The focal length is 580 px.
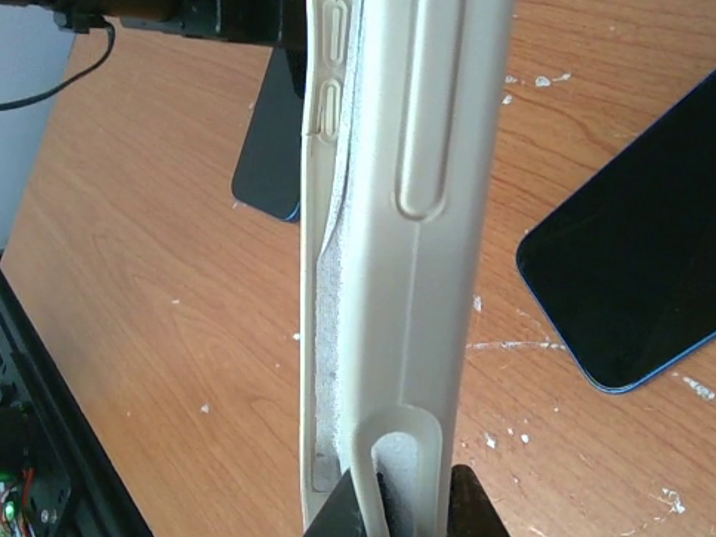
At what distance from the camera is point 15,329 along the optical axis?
59.0cm

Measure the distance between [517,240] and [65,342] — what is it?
429mm

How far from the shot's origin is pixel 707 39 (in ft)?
0.64

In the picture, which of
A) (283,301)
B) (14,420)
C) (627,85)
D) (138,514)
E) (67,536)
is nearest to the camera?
(627,85)

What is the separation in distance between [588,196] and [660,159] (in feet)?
0.09

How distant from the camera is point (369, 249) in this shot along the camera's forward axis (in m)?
0.05

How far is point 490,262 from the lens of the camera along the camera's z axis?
0.24 metres

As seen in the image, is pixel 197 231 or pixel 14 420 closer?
pixel 197 231

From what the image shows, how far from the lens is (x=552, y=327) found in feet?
0.71

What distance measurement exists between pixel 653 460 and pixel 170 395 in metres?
0.30

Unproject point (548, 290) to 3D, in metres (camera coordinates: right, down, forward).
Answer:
(0.072, 0.008, 0.213)

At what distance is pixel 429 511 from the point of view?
59 millimetres

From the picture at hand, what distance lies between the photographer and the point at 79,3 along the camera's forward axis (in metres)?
0.24

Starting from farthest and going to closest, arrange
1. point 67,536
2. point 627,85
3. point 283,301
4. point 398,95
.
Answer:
point 67,536
point 283,301
point 627,85
point 398,95

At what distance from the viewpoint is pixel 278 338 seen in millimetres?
324

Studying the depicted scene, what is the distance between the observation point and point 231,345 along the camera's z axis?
0.35 meters

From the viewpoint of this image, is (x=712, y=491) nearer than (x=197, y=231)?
Yes

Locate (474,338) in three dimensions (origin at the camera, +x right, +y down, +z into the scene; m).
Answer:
(0.049, 0.029, 0.240)

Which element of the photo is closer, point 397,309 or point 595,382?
point 397,309

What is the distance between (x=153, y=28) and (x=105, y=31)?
32.8 centimetres

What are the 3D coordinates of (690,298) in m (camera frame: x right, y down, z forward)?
(0.107, 0.009, 0.179)

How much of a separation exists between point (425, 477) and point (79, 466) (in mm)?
474

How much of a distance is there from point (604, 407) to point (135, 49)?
1.571 ft
